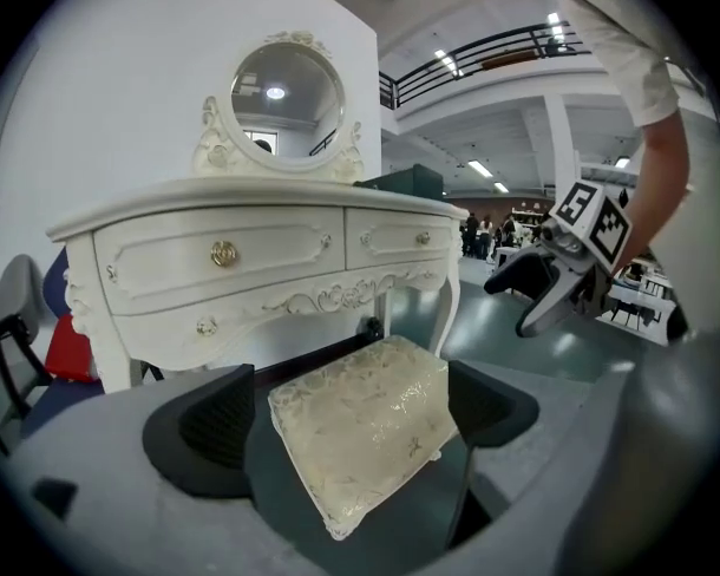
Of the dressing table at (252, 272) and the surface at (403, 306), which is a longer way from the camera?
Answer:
The surface at (403, 306)
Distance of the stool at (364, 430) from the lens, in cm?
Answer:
22.1 cm
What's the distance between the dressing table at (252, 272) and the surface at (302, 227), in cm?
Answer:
10.4 cm
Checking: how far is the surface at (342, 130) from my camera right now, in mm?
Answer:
579 mm
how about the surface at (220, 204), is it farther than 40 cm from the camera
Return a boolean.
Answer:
False
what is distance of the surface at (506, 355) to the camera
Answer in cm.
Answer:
103.5 cm
